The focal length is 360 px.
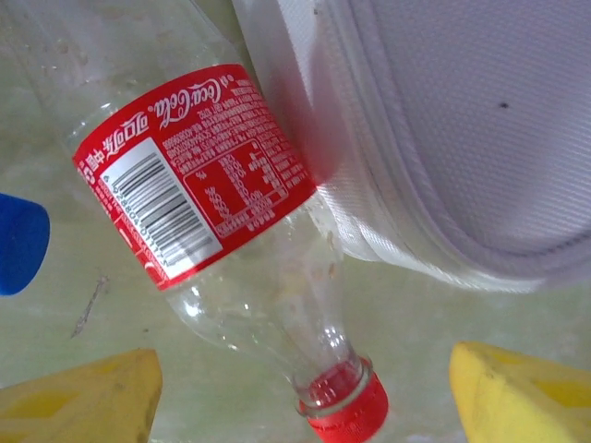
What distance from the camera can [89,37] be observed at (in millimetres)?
92

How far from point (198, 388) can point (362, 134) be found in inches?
5.16

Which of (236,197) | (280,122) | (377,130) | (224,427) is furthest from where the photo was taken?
(224,427)

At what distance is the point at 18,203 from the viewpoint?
10.6 centimetres

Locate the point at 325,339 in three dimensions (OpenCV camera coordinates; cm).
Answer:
(0.9, 3.9, 12.1)

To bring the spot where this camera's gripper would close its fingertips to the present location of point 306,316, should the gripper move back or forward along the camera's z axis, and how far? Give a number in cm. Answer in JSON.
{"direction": "forward", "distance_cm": 2.0}

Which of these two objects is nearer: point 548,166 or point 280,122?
point 548,166

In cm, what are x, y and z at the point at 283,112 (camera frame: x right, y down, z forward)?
(-0.5, -3.8, 12.3)

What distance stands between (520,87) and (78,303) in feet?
0.535

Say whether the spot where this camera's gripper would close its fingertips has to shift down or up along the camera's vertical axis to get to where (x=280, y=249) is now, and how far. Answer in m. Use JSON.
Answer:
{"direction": "up", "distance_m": 0.029}

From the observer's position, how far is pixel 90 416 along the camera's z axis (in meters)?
0.065

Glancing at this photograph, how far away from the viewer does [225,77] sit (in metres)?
0.099

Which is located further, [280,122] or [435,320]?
[435,320]

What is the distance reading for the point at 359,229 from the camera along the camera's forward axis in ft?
0.361

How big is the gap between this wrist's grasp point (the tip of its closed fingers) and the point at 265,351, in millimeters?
26

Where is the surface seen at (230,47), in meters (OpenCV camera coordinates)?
(-0.021, -0.054, 0.111)

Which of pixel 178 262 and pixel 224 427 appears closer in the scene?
pixel 178 262

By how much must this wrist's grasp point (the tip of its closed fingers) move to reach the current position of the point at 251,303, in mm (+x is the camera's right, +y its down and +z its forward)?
(-15, -13, 13)

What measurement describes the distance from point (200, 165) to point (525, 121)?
7.7 centimetres

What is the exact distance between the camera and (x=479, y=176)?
0.249ft

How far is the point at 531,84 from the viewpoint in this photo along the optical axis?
78 mm

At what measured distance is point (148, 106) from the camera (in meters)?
0.089

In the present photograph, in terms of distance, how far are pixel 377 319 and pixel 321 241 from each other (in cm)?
7.7

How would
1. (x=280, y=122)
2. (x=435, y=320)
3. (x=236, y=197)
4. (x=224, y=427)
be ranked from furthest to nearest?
(x=435, y=320), (x=224, y=427), (x=280, y=122), (x=236, y=197)

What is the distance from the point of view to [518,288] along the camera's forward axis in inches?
3.30

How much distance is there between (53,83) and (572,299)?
0.829 ft

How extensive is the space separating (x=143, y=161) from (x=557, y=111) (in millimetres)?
98
